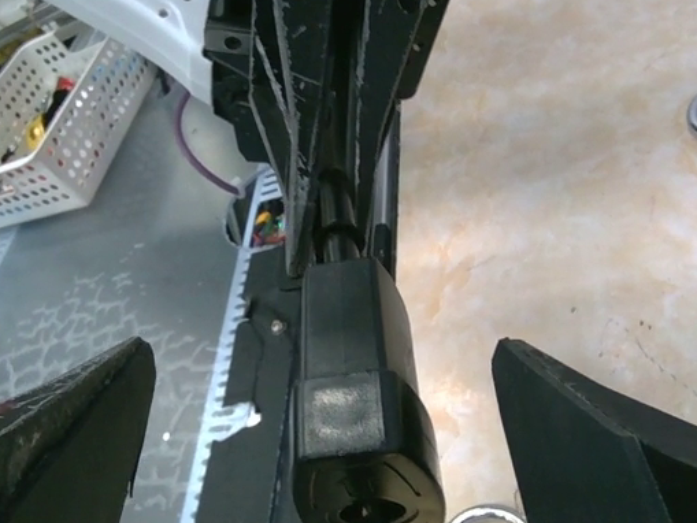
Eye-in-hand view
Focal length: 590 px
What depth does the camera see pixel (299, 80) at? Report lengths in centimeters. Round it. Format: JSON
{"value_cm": 16}

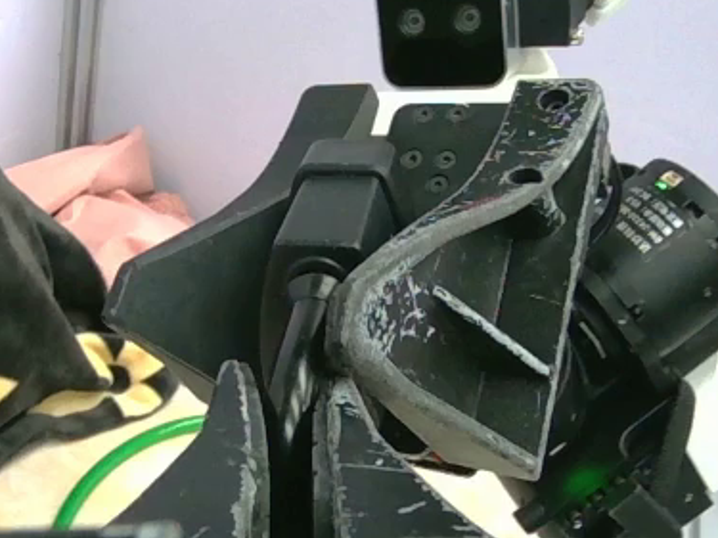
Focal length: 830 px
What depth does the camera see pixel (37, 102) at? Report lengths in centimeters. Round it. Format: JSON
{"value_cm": 89}

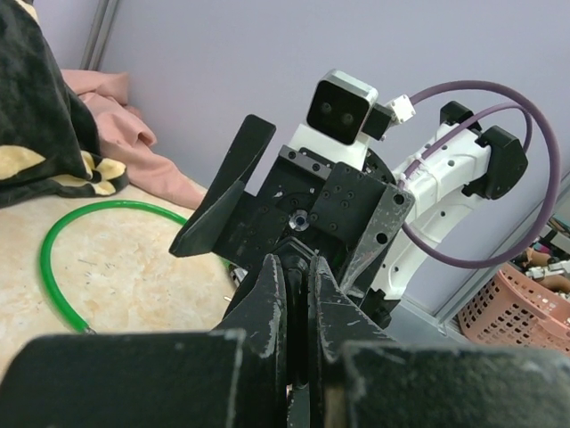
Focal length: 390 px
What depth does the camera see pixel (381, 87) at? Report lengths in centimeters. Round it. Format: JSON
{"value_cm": 78}

